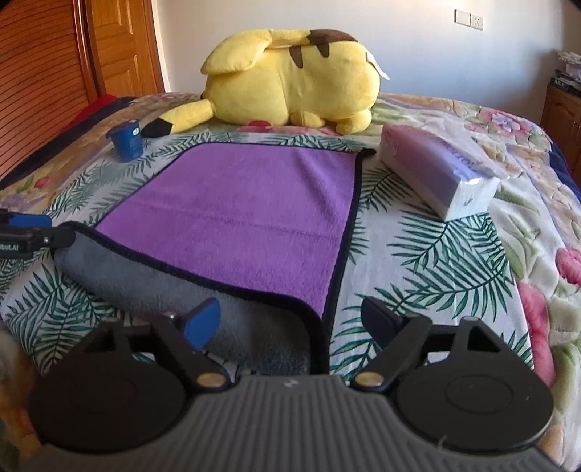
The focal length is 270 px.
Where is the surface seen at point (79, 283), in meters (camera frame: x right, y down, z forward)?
(-0.202, 0.042, 0.194)

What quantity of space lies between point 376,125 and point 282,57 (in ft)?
0.792

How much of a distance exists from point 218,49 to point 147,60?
1.372 metres

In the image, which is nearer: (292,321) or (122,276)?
(292,321)

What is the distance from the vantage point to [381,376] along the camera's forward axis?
56mm

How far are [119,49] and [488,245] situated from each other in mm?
1811

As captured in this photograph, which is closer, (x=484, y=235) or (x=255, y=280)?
(x=255, y=280)

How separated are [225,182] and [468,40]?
1.481 metres

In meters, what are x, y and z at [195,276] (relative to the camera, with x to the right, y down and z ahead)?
(-0.076, 0.030, 0.202)

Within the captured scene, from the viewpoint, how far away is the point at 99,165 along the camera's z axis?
0.403 metres

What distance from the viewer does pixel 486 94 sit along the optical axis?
3.362ft

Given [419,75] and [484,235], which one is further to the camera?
[419,75]

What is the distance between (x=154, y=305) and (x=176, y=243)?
0.079 m

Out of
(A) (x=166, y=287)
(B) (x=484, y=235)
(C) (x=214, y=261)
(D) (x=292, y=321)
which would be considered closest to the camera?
(D) (x=292, y=321)

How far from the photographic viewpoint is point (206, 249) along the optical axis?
231 millimetres

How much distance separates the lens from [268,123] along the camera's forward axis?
506mm

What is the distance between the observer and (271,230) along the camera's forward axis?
245mm

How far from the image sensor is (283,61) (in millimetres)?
453

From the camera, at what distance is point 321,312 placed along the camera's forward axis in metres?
0.182

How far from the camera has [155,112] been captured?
0.640 m

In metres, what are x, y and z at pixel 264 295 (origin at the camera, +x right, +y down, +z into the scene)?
(-0.019, 0.039, 0.179)

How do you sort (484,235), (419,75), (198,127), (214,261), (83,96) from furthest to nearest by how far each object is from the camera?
1. (419,75)
2. (83,96)
3. (198,127)
4. (484,235)
5. (214,261)

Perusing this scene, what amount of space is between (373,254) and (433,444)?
200 mm
